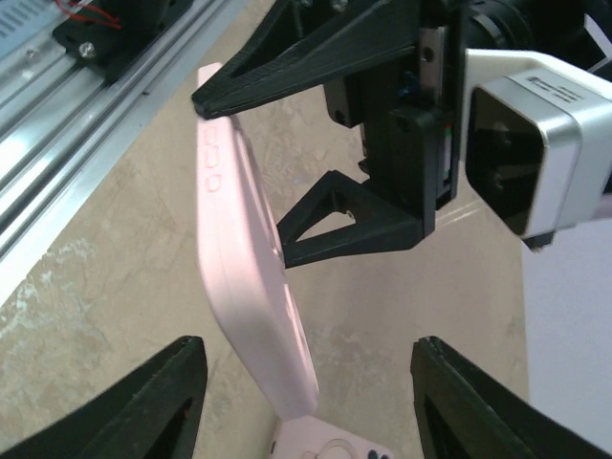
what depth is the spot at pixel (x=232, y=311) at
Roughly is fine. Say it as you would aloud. seventy-six millimetres
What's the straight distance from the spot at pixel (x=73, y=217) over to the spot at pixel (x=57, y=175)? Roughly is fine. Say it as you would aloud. forty-three millimetres
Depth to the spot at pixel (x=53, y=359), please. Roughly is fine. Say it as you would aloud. two hundred eighty-eight millimetres
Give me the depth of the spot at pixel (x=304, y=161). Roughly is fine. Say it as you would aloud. five hundred sixteen millimetres
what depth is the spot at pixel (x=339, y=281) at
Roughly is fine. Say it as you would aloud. four hundred seventy-six millimetres
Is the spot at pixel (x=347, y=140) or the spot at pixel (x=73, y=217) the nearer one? the spot at pixel (x=73, y=217)
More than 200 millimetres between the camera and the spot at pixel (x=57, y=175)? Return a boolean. true
